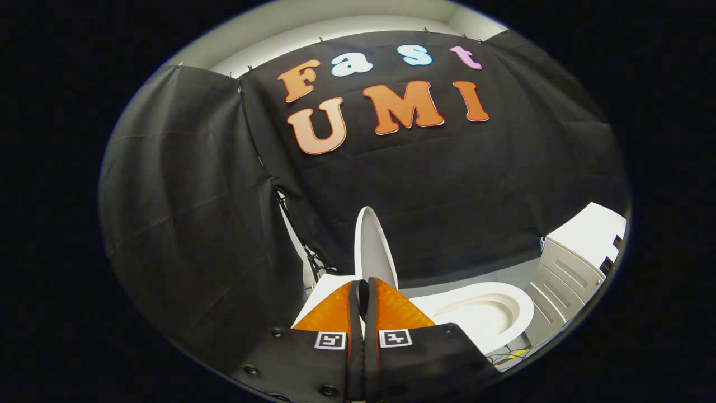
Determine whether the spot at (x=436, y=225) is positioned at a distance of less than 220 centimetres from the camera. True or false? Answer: True
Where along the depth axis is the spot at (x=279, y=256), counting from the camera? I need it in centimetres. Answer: 103.5 centimetres or so.
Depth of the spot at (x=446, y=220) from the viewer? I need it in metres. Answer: 1.089 metres, roughly.
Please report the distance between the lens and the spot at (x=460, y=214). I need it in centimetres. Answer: Somewhere near 106.2 centimetres.
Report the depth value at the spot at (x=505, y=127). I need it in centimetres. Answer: 81.6 centimetres.
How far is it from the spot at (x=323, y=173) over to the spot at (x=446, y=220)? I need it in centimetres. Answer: The distance is about 85.6 centimetres.
